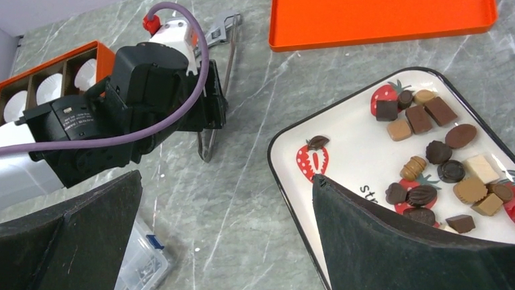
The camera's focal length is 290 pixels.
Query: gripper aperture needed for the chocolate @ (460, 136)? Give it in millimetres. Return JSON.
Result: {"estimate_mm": 25}
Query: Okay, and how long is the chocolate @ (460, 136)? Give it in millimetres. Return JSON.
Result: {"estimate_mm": 36}
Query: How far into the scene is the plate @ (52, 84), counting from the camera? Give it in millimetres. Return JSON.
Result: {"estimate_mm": 653}
